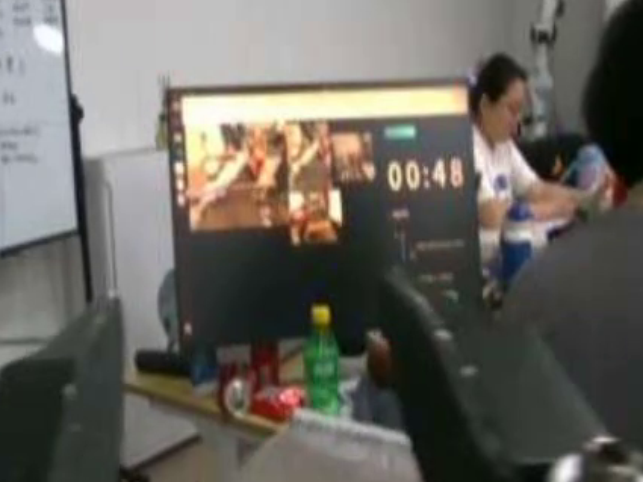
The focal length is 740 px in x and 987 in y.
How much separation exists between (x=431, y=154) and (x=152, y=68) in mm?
2034

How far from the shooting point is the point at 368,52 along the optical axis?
472.8 centimetres

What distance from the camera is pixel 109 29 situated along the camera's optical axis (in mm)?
3026

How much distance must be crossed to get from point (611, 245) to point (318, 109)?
2.091 feet

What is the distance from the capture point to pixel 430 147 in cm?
150.0

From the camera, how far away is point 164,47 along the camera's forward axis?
129.32 inches

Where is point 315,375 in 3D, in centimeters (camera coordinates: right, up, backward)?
(-1.5, -18.2, -134.3)

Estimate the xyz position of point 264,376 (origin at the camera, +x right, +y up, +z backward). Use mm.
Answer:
(-114, -197, -1419)

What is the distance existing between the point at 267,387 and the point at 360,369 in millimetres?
185

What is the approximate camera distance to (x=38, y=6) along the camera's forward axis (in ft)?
8.739

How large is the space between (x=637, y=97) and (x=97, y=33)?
96.69 inches

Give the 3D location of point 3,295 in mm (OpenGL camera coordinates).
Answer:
(-1239, -157, -2717)

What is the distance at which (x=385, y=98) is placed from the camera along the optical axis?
146.2 cm

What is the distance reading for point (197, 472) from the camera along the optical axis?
3.117m

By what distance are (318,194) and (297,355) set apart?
0.766 feet

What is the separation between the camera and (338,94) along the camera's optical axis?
4.731ft

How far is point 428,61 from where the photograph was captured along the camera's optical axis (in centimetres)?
537.8

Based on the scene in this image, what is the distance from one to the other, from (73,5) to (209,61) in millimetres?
819
